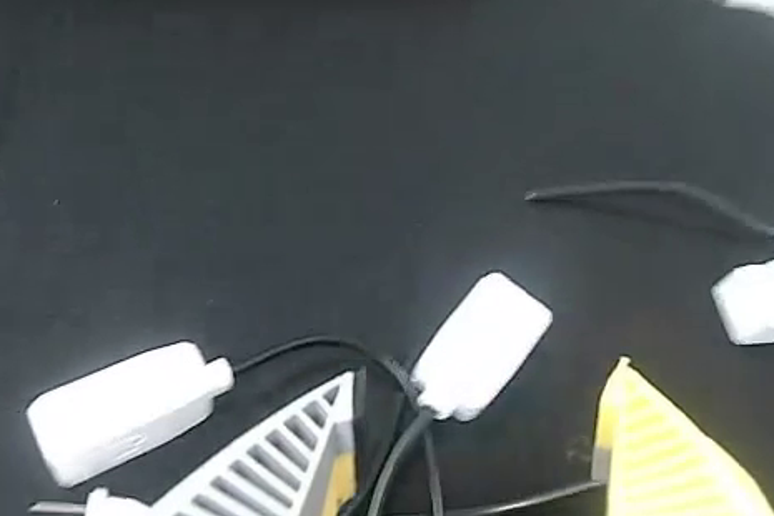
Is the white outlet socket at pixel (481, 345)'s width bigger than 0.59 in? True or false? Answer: true
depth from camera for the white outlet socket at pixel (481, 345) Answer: around 10.8 in
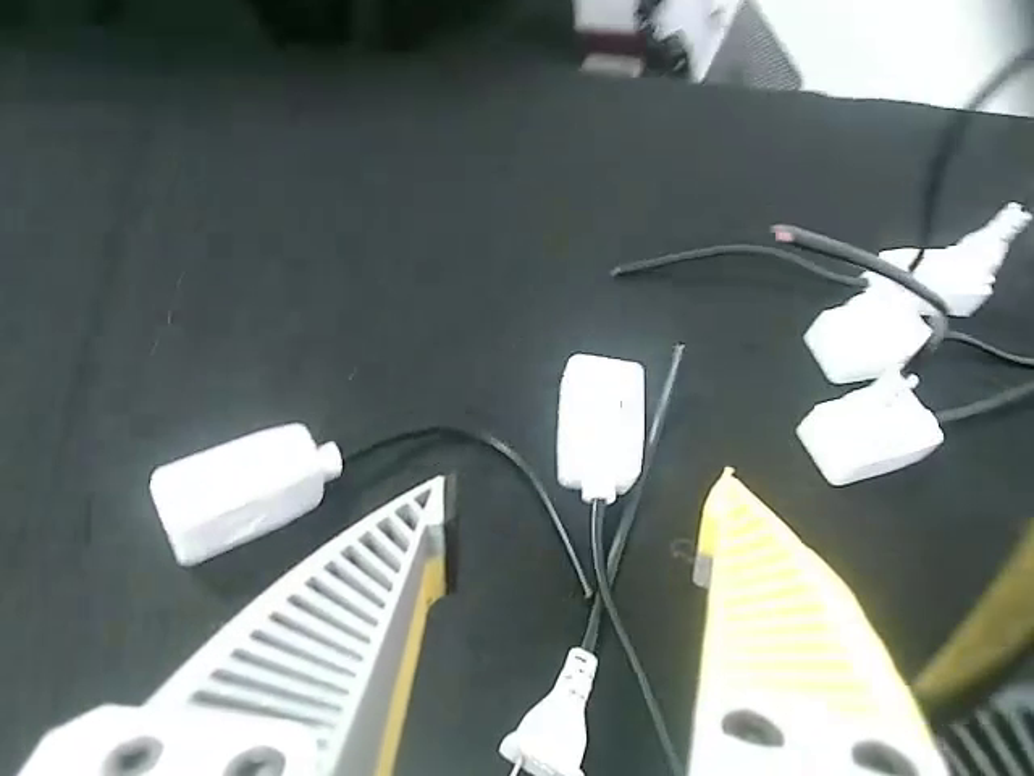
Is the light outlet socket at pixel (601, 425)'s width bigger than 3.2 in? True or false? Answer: false
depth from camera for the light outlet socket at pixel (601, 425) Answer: around 10.7 in
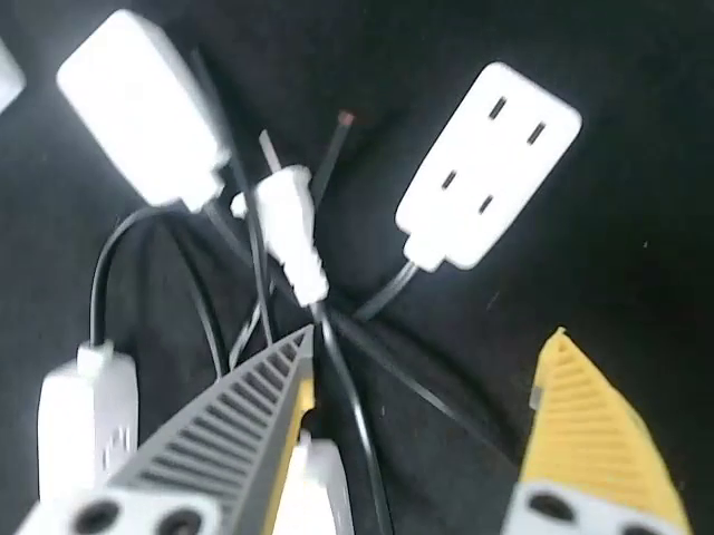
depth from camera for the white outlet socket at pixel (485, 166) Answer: around 5.3 in
